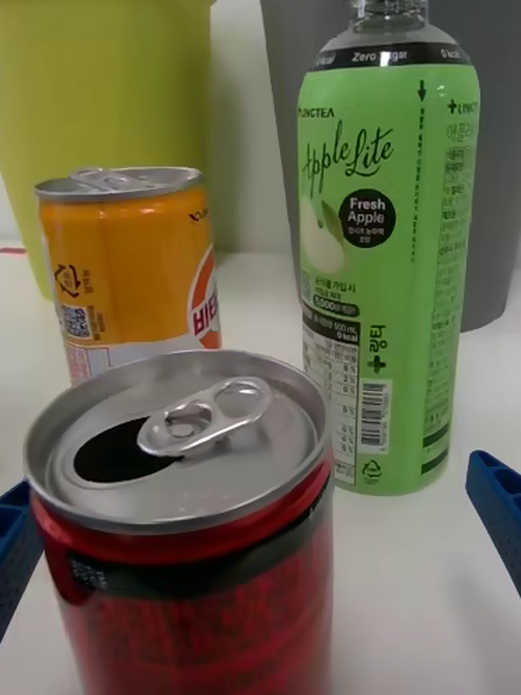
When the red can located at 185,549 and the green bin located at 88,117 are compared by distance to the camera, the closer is the red can.
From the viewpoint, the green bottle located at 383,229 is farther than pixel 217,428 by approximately 83 millimeters.
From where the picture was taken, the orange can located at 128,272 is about 156 millimeters away.
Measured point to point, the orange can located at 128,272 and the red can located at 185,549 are 97 millimeters apart.
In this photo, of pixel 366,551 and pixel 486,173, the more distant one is pixel 486,173.
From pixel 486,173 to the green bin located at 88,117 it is 266 millimeters.
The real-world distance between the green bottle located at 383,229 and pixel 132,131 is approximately 272 millimeters.
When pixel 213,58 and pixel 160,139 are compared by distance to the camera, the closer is pixel 160,139.
